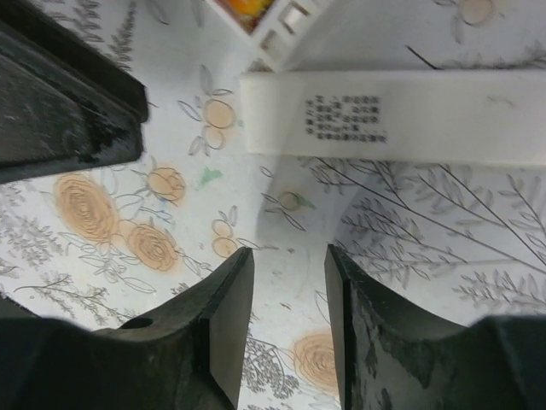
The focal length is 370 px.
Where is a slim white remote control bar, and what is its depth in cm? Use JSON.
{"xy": [514, 119], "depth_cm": 11.1}
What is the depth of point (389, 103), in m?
0.121
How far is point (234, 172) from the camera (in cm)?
15.1
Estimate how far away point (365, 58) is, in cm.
11.7
